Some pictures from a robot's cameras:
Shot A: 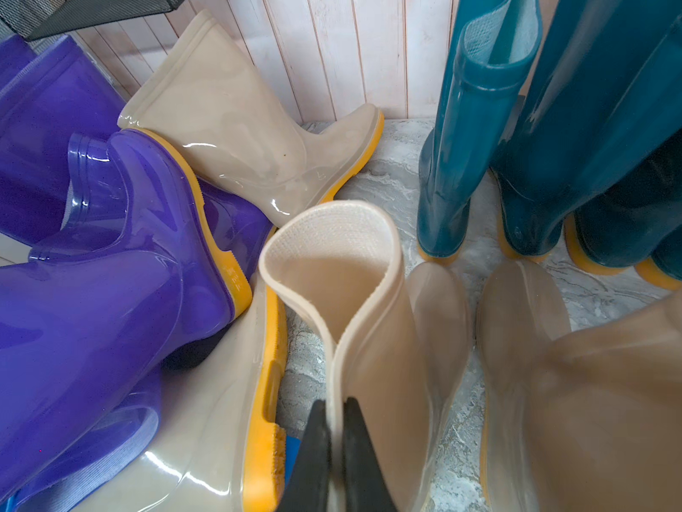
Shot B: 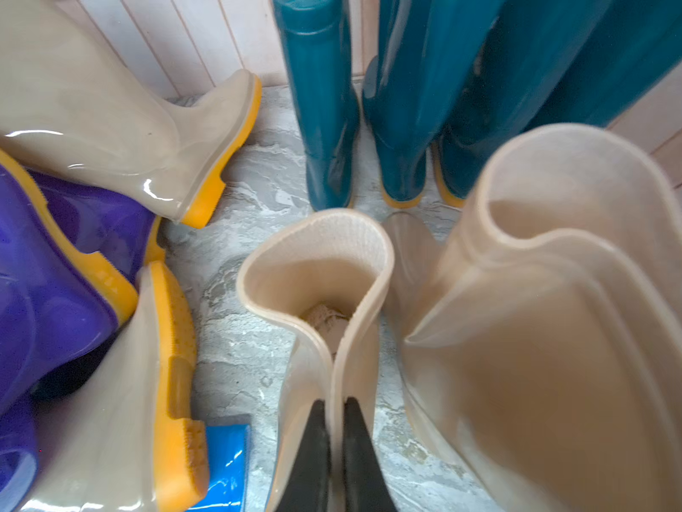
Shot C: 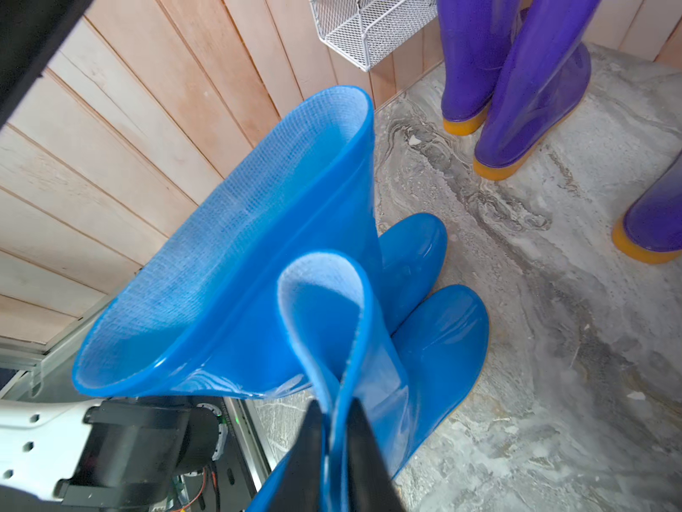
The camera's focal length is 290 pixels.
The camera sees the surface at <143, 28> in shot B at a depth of 18 inches.
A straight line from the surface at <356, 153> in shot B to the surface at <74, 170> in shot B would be 14 inches long.
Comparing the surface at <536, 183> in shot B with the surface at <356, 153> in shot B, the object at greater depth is the surface at <356, 153> in shot B.
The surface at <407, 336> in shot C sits 13 inches from the camera.
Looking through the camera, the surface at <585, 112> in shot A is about 8 inches away.
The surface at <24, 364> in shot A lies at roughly 7 inches from the camera.
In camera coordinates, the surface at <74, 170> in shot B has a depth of 12 inches.
